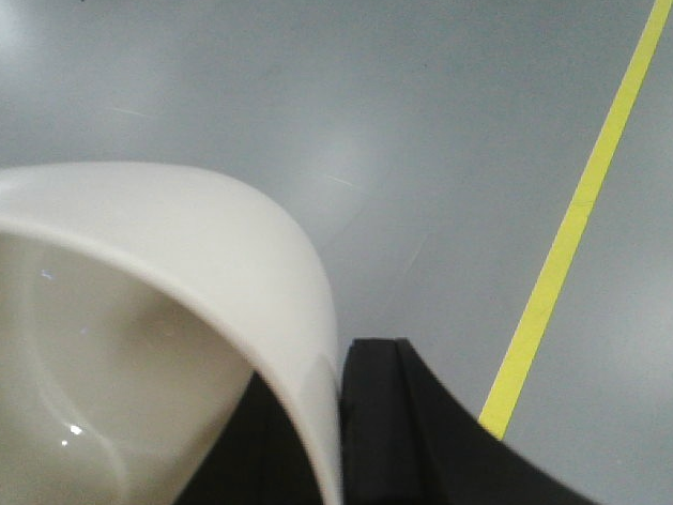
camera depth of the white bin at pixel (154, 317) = 16.1 centimeters
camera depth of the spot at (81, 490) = 16.3 centimeters
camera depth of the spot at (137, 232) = 8.8 centimeters
